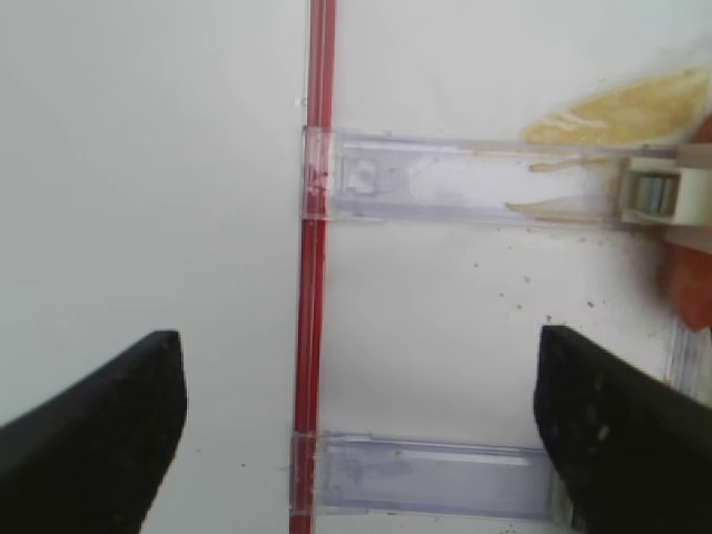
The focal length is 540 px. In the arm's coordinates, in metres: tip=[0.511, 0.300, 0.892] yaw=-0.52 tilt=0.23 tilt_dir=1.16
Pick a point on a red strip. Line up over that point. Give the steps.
Red strip: at (323, 38)
Where the gripper would land: (364, 265)
Gap right in the picture ≈ -0.017 m
Gap up in the picture ≈ 0.095 m
Picture right, in the arm's axes = (cos(yaw), sin(yaw)) = (cos(-0.52), sin(-0.52)) = (0.868, -0.497)
Picture up, in the arm's axes = (-sin(yaw), cos(yaw)) = (0.497, 0.868)
Move = gap right * picture right + gap up * picture up = -0.017 * (0.868, -0.497) + 0.095 * (0.497, 0.868) = (0.032, 0.091) m
Target = tip + move = (0.511, 0.300) + (0.032, 0.091) = (0.543, 0.391) m
Length of the move = sqrt(0.032^2 + 0.091^2) = 0.096 m
Already lined up (within 0.02 m)? 0.096 >= 0.02, so no
